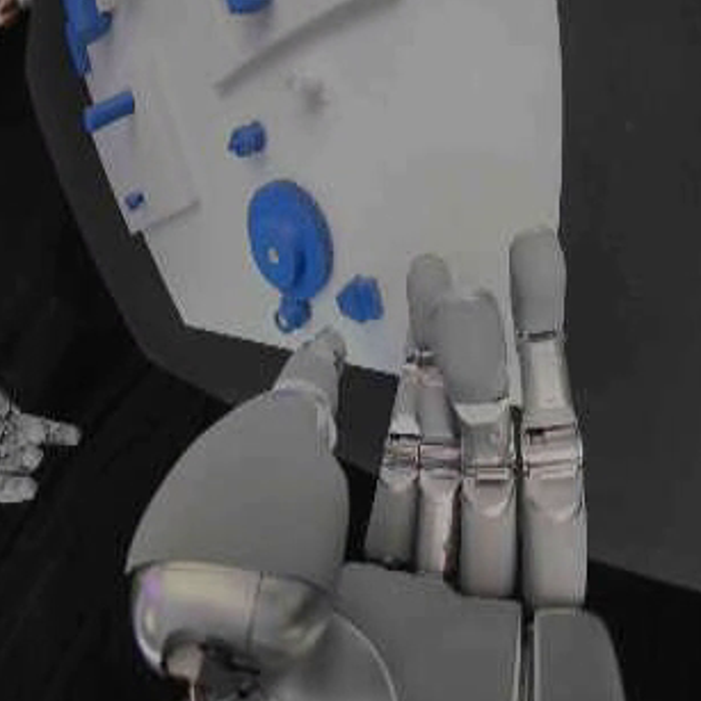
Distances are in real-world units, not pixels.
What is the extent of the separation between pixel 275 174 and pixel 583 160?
0.513 ft

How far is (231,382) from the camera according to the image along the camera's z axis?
0.40 metres

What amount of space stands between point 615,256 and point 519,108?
0.211 ft

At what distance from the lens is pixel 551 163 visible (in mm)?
95

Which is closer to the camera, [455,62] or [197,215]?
[455,62]

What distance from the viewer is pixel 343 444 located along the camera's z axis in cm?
31.7

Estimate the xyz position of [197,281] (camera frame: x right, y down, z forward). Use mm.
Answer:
(-158, -59, 296)

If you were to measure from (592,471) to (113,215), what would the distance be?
578 millimetres

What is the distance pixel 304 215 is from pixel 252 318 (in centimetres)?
13.2

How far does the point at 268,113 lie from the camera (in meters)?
0.15

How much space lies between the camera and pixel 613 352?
11.9 centimetres

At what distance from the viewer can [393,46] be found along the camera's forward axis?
0.10 meters

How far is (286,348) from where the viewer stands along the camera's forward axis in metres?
0.26

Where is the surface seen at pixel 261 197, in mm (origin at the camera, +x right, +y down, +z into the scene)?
(-52, -72, 169)

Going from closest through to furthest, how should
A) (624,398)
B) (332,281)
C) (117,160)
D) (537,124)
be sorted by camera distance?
(537,124)
(624,398)
(332,281)
(117,160)

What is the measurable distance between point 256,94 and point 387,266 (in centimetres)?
10.5

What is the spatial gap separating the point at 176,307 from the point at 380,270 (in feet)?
1.07

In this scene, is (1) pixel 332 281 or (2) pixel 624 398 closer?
(2) pixel 624 398

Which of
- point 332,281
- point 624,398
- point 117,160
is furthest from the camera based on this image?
point 117,160

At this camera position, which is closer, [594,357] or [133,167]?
[594,357]

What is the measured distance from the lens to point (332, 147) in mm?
143

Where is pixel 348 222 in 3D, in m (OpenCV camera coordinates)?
(-0.001, -0.056, 0.163)

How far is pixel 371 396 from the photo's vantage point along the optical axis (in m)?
0.25
